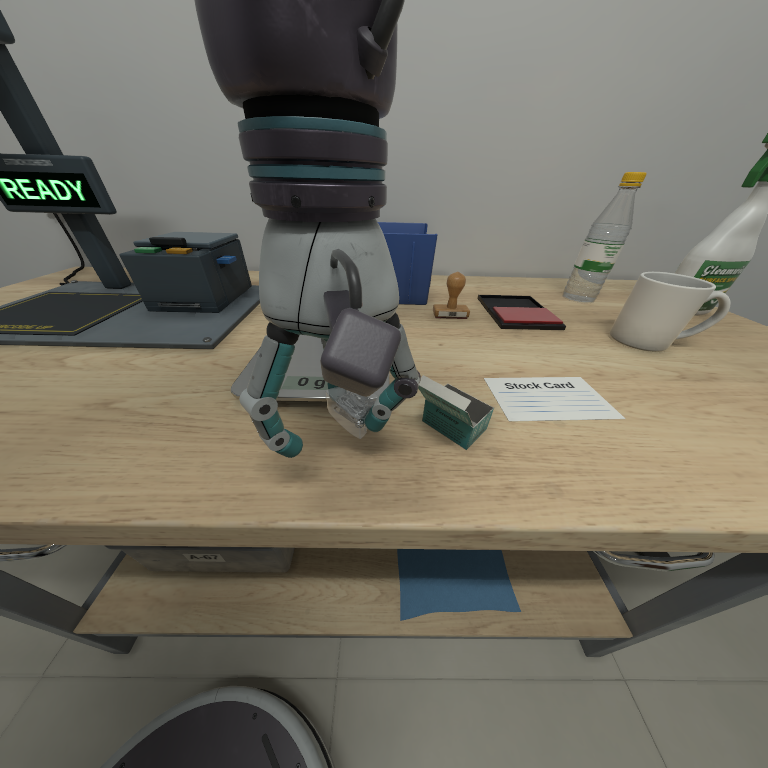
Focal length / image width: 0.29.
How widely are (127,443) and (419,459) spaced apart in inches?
10.45

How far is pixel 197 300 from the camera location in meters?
0.444

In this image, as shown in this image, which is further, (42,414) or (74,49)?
(74,49)

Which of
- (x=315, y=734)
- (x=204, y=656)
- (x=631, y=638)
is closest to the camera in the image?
(x=315, y=734)

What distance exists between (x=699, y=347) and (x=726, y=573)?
1.339 feet

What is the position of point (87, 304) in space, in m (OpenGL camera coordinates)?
(-0.515, 0.138, -0.470)

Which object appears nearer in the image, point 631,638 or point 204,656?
point 631,638

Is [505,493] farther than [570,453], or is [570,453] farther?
[570,453]

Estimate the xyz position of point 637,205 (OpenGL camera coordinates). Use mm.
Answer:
(582, 410, -621)

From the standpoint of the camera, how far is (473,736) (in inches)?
26.44

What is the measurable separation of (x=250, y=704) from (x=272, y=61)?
35.90 inches

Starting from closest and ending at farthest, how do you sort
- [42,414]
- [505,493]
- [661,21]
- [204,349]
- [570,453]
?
[505,493] < [570,453] < [42,414] < [204,349] < [661,21]

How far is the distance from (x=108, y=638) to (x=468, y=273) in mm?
1349

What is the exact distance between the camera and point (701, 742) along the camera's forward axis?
0.672 meters

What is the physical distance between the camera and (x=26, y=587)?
0.543 metres

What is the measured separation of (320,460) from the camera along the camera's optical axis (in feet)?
0.775

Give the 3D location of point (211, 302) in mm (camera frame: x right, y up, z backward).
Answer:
(-285, 134, -446)

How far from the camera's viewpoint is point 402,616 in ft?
2.165

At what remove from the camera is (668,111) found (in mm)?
529

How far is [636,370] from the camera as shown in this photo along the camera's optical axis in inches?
14.32

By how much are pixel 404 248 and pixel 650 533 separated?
0.467 meters

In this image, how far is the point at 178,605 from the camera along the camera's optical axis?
2.192ft

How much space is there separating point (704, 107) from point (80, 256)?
139.4cm
